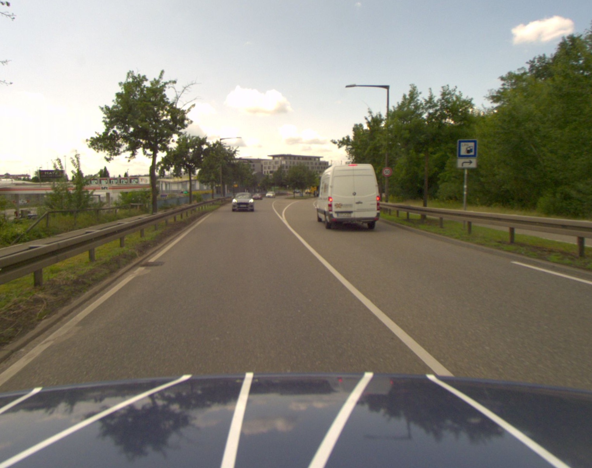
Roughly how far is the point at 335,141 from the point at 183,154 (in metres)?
12.6

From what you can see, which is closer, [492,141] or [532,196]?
[492,141]

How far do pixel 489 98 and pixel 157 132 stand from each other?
3972cm

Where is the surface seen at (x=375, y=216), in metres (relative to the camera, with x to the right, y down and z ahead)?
(2.55, -0.64, 12.35)

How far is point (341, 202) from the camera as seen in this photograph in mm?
12281

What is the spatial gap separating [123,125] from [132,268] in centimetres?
842

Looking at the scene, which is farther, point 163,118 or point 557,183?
point 557,183

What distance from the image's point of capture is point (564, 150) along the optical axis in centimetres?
1484

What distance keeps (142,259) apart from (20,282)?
4.08 m

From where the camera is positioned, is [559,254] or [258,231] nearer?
[559,254]

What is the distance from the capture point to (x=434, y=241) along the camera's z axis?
12044 millimetres

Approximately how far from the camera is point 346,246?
1092 cm

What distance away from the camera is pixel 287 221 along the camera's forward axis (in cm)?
1978

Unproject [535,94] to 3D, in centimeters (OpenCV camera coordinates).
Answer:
(1242, -742, 1983)

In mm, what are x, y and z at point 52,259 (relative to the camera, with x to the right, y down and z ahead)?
(-3545, 381, 4738)

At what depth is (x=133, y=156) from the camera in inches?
566

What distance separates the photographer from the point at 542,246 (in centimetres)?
1034

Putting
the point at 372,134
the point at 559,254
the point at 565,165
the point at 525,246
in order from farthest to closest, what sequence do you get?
the point at 372,134 > the point at 565,165 > the point at 525,246 > the point at 559,254

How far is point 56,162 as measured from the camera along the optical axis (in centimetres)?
1534

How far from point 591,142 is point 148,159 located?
1733 centimetres

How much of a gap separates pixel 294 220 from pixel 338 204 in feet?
24.5

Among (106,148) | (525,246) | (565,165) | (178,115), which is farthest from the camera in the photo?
(565,165)

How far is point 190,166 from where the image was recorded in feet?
86.7
